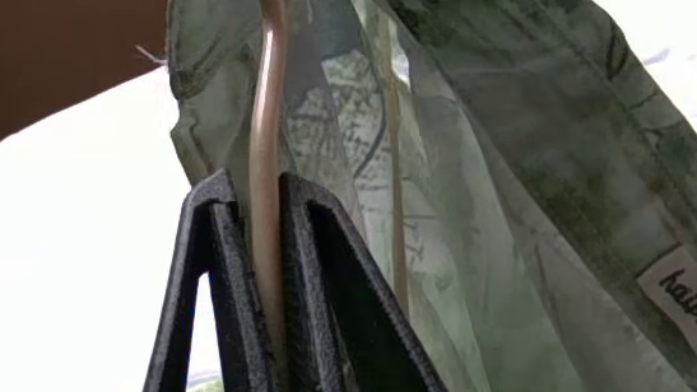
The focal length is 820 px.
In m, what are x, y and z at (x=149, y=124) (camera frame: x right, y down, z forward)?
(-0.164, -0.059, 0.655)

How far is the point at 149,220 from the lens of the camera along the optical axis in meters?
0.575

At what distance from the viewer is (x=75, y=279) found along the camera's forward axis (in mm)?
555

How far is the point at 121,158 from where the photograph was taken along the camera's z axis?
63.7 cm

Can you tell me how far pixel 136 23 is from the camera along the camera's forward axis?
1.461 m

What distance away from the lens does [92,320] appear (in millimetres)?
521

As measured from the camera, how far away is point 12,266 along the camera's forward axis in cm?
58.9

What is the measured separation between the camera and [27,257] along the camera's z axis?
591 mm

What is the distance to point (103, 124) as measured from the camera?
0.686 metres

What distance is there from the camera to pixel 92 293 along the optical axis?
54.0 centimetres
